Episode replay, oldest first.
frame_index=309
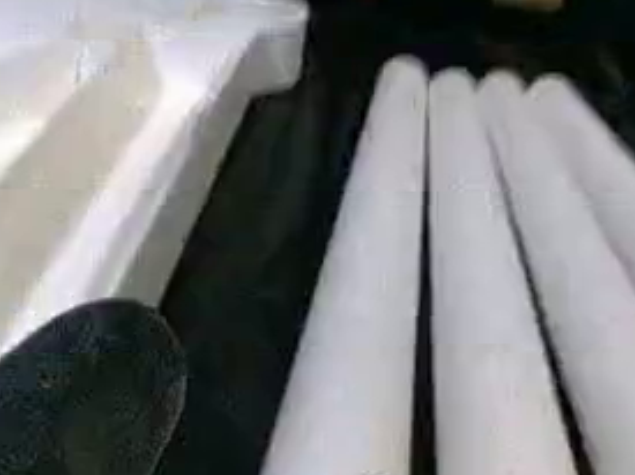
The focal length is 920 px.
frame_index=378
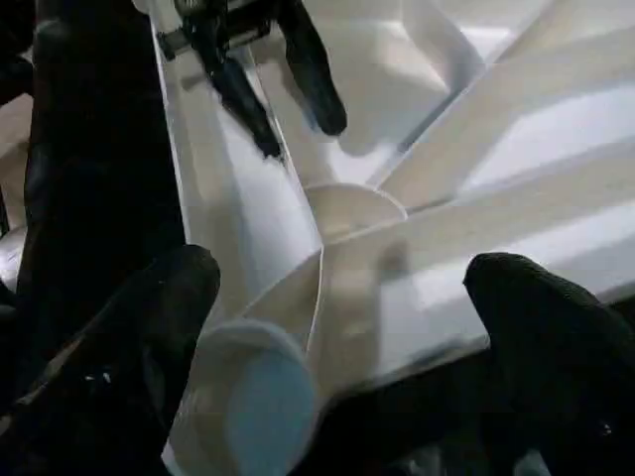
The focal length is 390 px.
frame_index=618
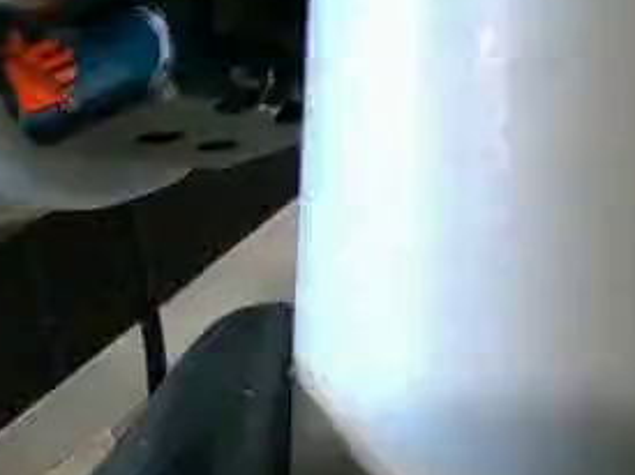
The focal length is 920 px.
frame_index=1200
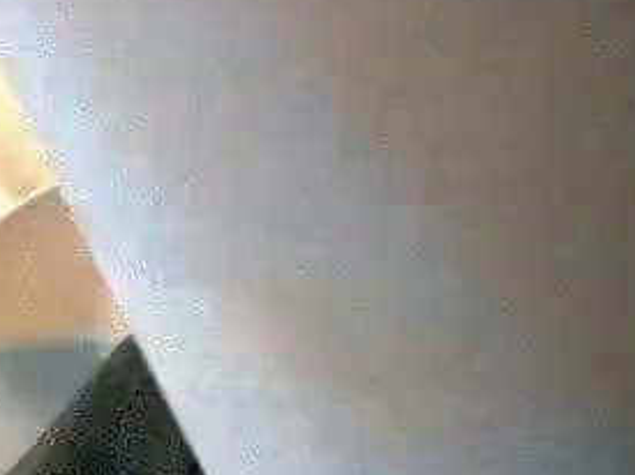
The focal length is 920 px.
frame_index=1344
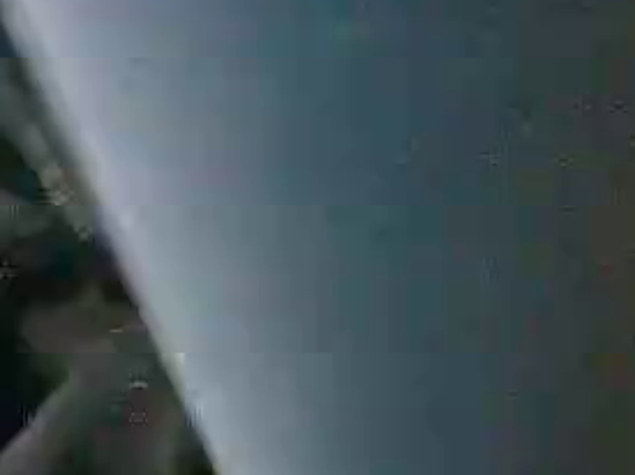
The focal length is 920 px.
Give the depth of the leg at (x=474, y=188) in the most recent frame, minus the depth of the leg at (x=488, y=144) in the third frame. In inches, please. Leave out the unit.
-1.6
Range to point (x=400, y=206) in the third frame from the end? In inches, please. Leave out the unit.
3.4
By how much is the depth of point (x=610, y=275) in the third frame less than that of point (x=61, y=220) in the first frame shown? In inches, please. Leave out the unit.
9.1
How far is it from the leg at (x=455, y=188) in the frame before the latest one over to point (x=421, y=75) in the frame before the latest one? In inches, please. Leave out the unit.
0.2
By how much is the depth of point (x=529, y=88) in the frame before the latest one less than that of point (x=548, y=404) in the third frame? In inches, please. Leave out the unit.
1.5
